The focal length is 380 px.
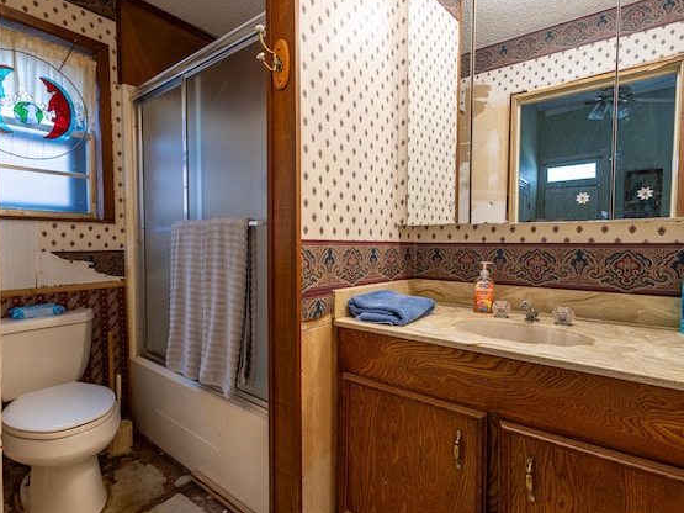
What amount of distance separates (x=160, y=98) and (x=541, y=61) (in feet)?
5.50

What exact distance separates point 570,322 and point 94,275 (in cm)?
211

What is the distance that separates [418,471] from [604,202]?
3.22 ft

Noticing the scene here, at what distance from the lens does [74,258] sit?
186 cm

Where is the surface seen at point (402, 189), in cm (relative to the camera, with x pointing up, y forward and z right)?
(27, 150, 24)

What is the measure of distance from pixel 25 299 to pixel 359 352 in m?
1.58

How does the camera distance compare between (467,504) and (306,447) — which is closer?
(467,504)

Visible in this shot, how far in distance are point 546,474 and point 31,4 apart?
262 centimetres

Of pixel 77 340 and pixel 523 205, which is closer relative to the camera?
pixel 523 205

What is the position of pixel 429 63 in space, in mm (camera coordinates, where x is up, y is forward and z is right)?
(768, 1487, 349)

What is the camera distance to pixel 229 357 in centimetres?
138

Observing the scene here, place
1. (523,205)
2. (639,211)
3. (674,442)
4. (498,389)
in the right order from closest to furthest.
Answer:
(674,442)
(498,389)
(639,211)
(523,205)

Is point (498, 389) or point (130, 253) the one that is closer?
point (498, 389)

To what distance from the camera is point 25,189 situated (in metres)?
1.75

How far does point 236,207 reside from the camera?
1.48m

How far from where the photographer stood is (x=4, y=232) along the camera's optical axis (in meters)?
1.65

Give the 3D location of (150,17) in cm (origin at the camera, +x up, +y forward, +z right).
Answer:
(132, 209, -105)

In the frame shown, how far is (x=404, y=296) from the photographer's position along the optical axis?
1.32 meters

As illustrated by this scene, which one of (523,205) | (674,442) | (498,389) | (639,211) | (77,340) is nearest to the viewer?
(674,442)

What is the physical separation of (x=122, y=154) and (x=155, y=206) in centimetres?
38

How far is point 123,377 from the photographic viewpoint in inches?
80.0

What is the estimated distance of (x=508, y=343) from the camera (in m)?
0.92

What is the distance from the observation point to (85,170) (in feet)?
6.38
